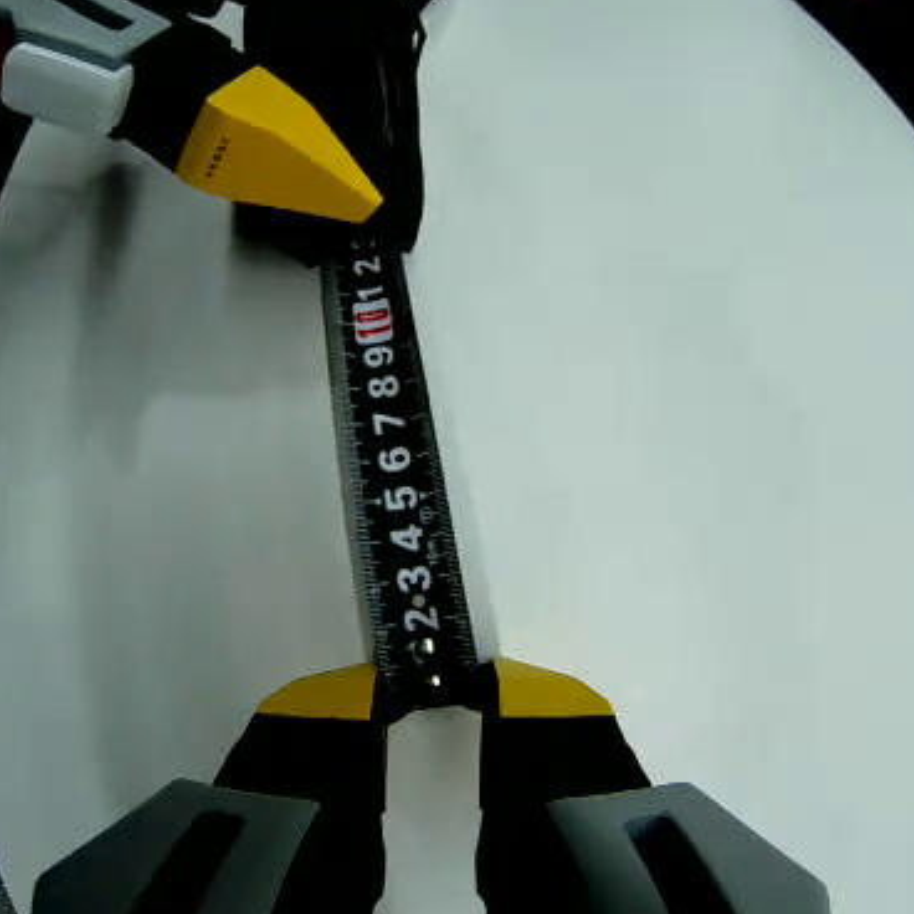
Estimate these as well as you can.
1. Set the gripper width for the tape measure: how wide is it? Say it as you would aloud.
one inch
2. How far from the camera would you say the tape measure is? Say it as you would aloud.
five inches
